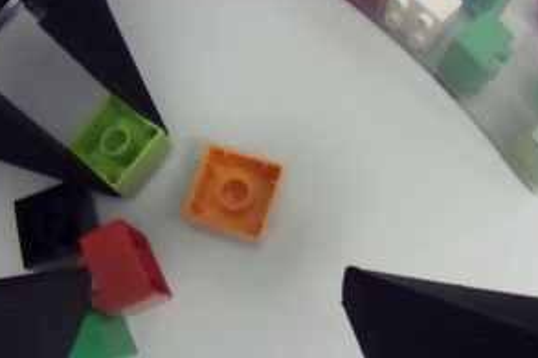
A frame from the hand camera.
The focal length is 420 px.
How wide do my fingers need to spread to hold the orange brick at <235, 184>, in m? Round it. Use a full sentence.
In reality, the orange brick at <235, 184> is 0.03 m wide.
What distance separates the orange brick at <235, 184> from the lime brick at <122, 144>, in m? Round it. Use a full sentence.
The Euclidean distance from the orange brick at <235, 184> to the lime brick at <122, 144> measures 0.06 m.
How far does the camera sit from the orange brick at <235, 184>, in m? Round it. Use a full sentence.
The distance from the camera to the orange brick at <235, 184> is 0.16 m.
